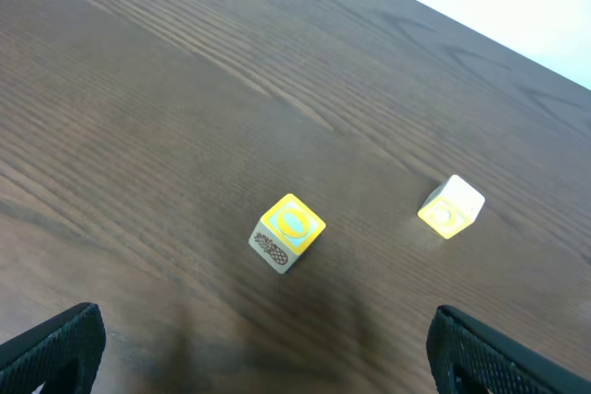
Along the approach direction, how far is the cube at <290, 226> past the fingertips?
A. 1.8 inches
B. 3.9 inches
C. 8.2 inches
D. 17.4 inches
B. 3.9 inches
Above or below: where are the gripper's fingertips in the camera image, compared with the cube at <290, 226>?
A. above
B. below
B. below
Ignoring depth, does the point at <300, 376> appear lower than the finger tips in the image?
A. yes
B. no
A. yes
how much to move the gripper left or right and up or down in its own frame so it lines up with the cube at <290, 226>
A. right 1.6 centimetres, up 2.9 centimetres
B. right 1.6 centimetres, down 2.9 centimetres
B. right 1.6 centimetres, down 2.9 centimetres
